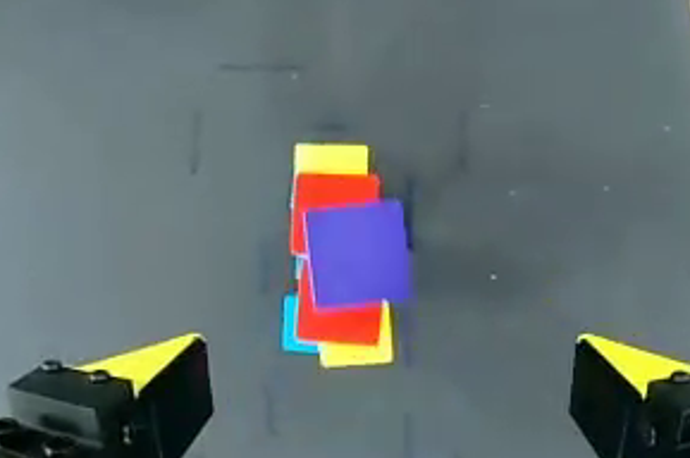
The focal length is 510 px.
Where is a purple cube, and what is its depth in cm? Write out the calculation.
Position in the image: (359, 254)
Opposite edges: (308, 261), (407, 249)
Span in the image = √((407 - 308)² + (261 - 249)²) = 100 px
Actual span ≈ 3.8 cm
Distance from the camera = focal length · actual span / span in the image = 510 · 3.8 / 100 = 19.4 cm
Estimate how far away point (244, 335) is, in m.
0.277
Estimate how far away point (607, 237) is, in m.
0.306
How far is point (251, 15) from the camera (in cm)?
30.6
